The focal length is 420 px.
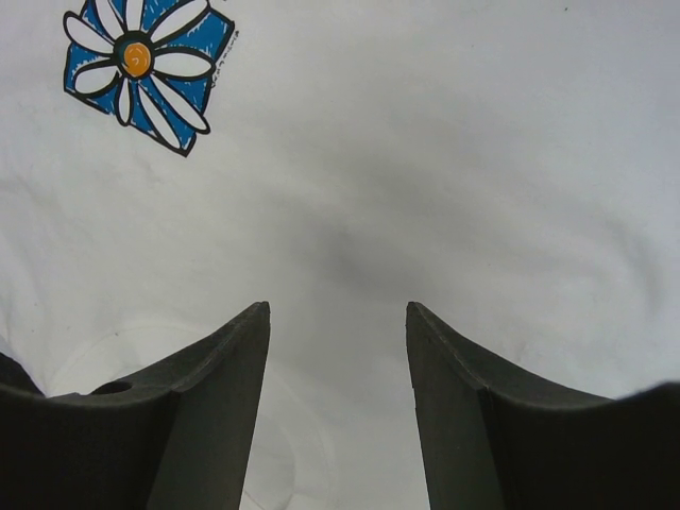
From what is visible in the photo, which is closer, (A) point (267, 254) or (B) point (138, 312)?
(A) point (267, 254)

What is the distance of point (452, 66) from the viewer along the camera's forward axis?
0.164 meters

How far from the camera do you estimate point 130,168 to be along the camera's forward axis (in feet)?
0.707

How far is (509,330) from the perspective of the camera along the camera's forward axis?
190mm

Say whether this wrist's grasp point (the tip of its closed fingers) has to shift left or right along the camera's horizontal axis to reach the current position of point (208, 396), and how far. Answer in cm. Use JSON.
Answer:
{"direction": "left", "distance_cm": 2.5}

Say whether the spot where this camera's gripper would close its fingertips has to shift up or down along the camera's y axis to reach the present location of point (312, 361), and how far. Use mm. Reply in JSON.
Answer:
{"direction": "down", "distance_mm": 35}

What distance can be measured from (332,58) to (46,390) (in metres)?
0.277

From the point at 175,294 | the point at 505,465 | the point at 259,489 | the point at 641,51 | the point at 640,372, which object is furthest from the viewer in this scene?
the point at 259,489

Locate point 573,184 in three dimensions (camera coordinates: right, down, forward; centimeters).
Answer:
(9.3, -3.0, 16.5)

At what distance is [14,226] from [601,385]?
0.327 metres

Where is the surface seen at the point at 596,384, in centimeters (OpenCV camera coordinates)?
(11.5, 5.6, 18.6)

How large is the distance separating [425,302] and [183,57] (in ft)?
0.521

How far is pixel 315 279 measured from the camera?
0.208m

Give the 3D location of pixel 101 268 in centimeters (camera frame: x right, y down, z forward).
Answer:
(-13.9, 0.5, 24.0)

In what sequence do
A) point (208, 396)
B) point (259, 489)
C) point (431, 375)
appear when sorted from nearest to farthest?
point (208, 396) → point (431, 375) → point (259, 489)

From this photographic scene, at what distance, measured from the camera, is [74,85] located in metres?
0.208

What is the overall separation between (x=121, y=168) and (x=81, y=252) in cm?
6.1

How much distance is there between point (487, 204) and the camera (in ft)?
0.579

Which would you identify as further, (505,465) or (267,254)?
(267,254)

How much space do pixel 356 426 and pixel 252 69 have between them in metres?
0.187

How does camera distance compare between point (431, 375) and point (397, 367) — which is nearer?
point (431, 375)

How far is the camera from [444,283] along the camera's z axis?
19.1cm

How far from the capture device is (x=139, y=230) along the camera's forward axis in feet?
0.740

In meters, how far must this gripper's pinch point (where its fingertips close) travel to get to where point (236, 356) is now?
0.052

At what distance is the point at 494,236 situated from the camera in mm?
179

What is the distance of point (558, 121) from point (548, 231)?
4.4 cm

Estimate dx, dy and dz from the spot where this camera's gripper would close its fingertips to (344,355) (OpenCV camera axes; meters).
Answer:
(0.004, 0.030, 0.067)
